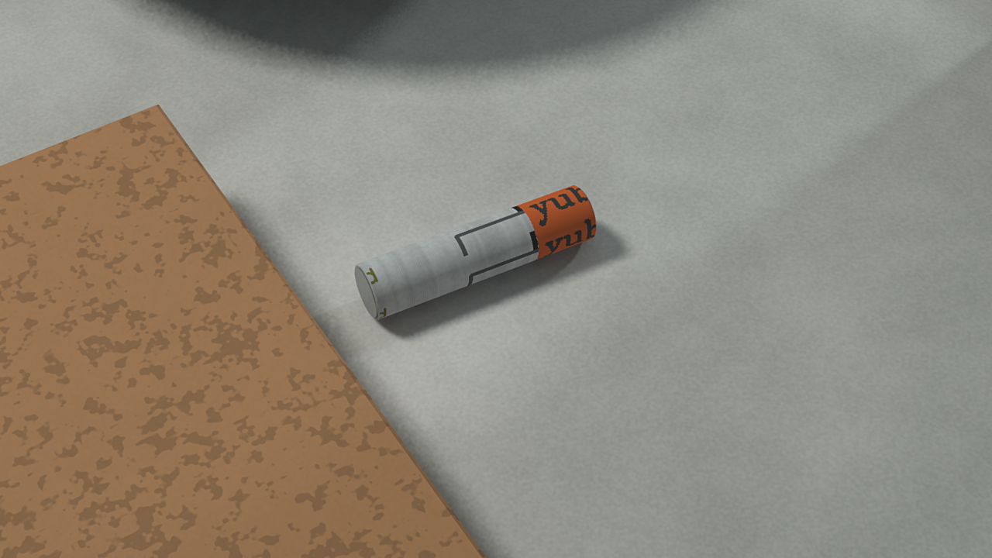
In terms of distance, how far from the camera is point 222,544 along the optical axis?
20.7 cm

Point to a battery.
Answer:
(474, 252)

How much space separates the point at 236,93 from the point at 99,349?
8.6cm

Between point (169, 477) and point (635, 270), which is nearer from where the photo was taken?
point (169, 477)

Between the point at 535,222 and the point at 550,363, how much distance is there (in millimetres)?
26

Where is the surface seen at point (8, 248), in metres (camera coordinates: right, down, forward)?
(-0.081, -0.005, 0.243)

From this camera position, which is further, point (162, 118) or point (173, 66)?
point (173, 66)

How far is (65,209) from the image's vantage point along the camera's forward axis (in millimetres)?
249

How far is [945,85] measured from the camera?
11.94 inches

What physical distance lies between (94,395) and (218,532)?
0.032 metres

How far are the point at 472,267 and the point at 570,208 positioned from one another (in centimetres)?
2.2

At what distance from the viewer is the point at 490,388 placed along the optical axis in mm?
251

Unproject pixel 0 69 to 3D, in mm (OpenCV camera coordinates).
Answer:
(-103, -43, 304)

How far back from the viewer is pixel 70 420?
0.220m

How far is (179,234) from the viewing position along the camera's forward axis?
245 millimetres

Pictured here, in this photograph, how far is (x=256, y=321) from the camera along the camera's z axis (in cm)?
23.3

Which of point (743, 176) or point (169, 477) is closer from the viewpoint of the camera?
point (169, 477)

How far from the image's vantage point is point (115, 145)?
10.20 inches
